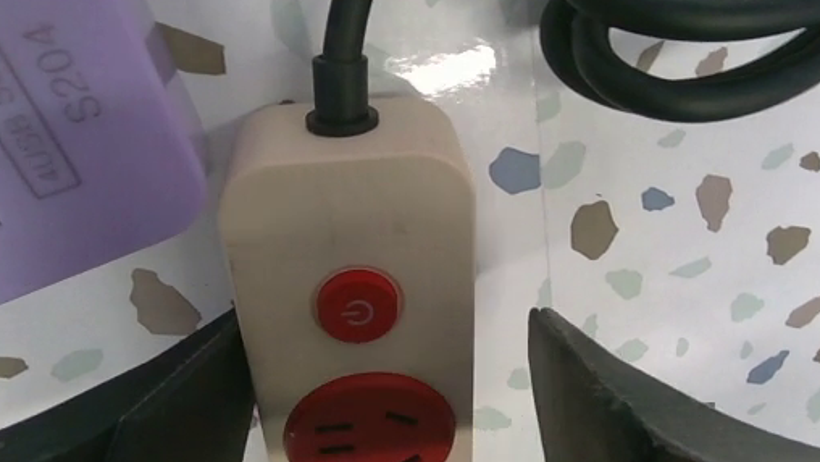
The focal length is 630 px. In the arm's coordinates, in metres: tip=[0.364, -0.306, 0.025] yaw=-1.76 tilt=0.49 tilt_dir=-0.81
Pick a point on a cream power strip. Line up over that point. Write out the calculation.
Cream power strip: at (347, 233)
Going straight down, the gripper lands at: (393, 317)
Gap right in the image ~ -0.014 m
Gap up in the image ~ 0.037 m
Image right, in the arm's axes = (cos(yaw), sin(yaw)) = (cos(-1.76), sin(-1.76)) = (-0.188, -0.982)
Image up, in the arm's axes = (-sin(yaw), cos(yaw)) = (0.982, -0.188)
Move = gap right * image right + gap up * image up = -0.014 * (-0.188, -0.982) + 0.037 * (0.982, -0.188) = (0.039, 0.007) m
New position = tip + move = (0.364, -0.306) + (0.039, 0.007) = (0.403, -0.299) m
Length of the move = sqrt(0.039**2 + 0.007**2) = 0.040 m
Lined up before moving (within 0.02 m)? 0.040 >= 0.02, so no
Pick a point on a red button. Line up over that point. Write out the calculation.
Red button: at (359, 301)
Going straight down, the gripper lands at: (393, 317)
Gap right in the image ~ -0.013 m
Gap up in the image ~ 0.024 m
Image right, in the arm's axes = (cos(yaw), sin(yaw)) = (cos(-1.76), sin(-1.76)) = (-0.188, -0.982)
Image up, in the arm's axes = (-sin(yaw), cos(yaw)) = (0.982, -0.188)
Move = gap right * image right + gap up * image up = -0.013 * (-0.188, -0.982) + 0.024 * (0.982, -0.188) = (0.026, 0.008) m
New position = tip + move = (0.364, -0.306) + (0.026, 0.008) = (0.390, -0.298) m
Length of the move = sqrt(0.026**2 + 0.008**2) = 0.027 m
Lined up before moving (within 0.02 m)? 0.027 >= 0.02, so no
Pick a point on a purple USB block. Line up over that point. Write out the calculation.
Purple USB block: at (54, 142)
Going straight down, the gripper lands at: (393, 317)
Gap right in the image ~ -0.055 m
Gap up in the image ~ 0.056 m
Image right, in the arm's axes = (cos(yaw), sin(yaw)) = (cos(-1.76), sin(-1.76)) = (-0.188, -0.982)
Image up, in the arm's axes = (-sin(yaw), cos(yaw)) = (0.982, -0.188)
Move = gap right * image right + gap up * image up = -0.055 * (-0.188, -0.982) + 0.056 * (0.982, -0.188) = (0.065, 0.043) m
New position = tip + move = (0.364, -0.306) + (0.065, 0.043) = (0.429, -0.263) m
Length of the move = sqrt(0.065**2 + 0.043**2) = 0.078 m
Lined up before moving (within 0.02 m)? 0.078 >= 0.02, so no
